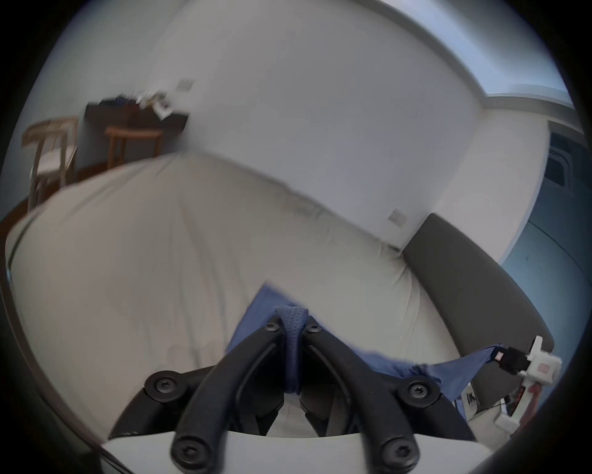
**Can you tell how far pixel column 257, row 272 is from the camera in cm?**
approximately 49.9 cm

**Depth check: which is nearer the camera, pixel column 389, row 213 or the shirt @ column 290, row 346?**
the shirt @ column 290, row 346

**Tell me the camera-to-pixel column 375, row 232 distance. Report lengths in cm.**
approximately 148.6 cm

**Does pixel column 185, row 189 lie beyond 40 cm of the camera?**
yes

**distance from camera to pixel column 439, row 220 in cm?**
approximately 115.3 cm

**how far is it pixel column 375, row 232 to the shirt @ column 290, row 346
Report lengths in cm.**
approximately 157.5 cm

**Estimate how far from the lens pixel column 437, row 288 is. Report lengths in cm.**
approximately 94.7 cm

